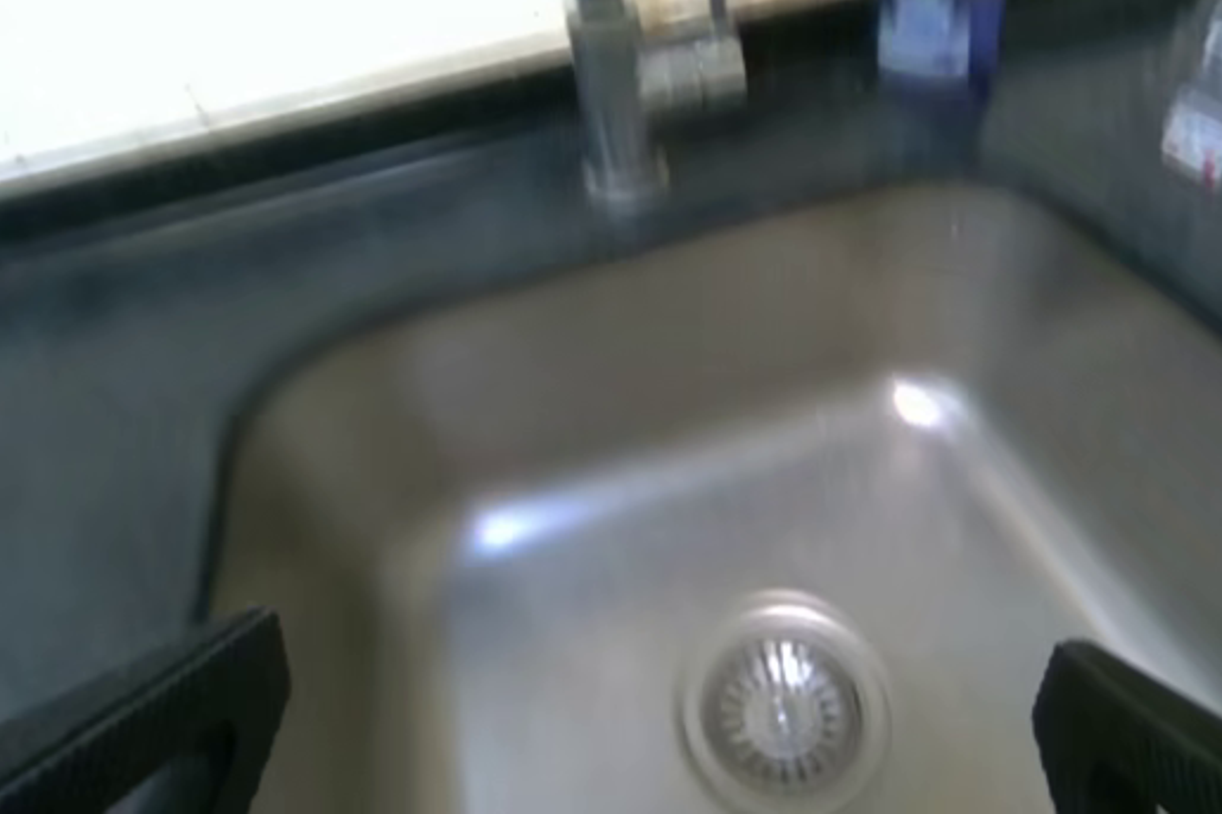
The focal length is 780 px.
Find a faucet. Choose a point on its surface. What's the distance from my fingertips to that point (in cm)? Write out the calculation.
Where the fingertips would meet: pixel (663, 670), depth ≈ 9.7 cm
Faucet: pixel (641, 79), depth ≈ 41.8 cm
Ahead = object depth − fingertip depth = 41.8 − 9.7 = 32.1 cm
Right of the fingertips ≈ -1.0 cm
Down from the fingertips ≈ -20.4 cm
Total distance = √(ahead² + right² + down²) = √(32.1² + (-1.0)² + (-20.4)²) = 38.0 cm
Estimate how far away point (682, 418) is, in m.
0.516
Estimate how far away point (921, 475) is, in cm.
50.9
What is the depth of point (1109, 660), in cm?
8.7
